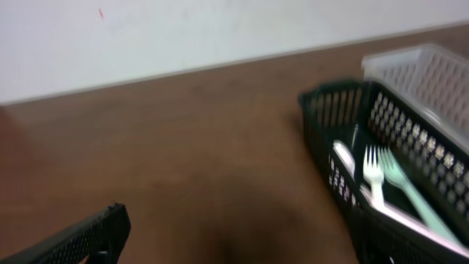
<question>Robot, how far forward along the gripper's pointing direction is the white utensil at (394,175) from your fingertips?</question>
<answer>18.8 cm.</answer>
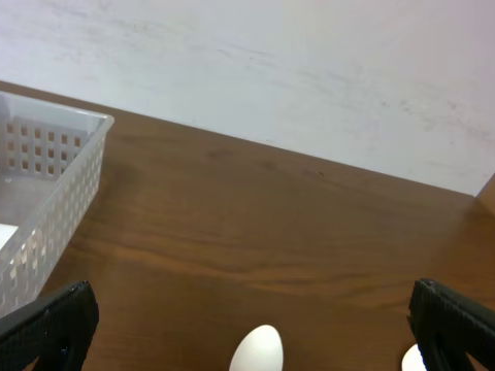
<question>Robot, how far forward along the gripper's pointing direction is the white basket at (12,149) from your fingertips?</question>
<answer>26.4 cm.</answer>
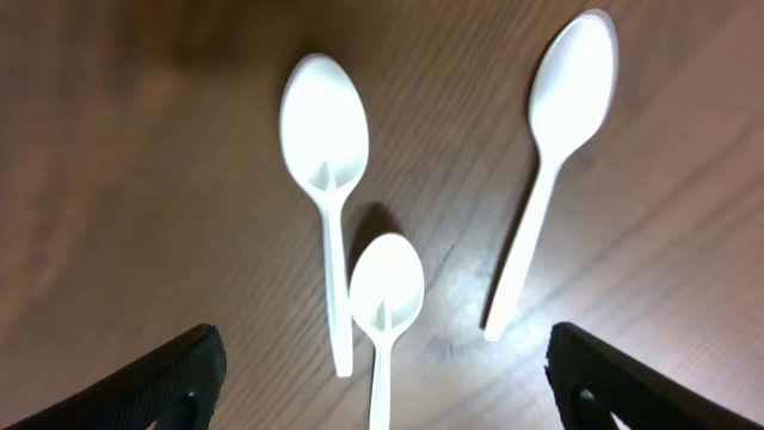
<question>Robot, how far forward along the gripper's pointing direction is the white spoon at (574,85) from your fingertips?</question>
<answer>11.2 cm.</answer>
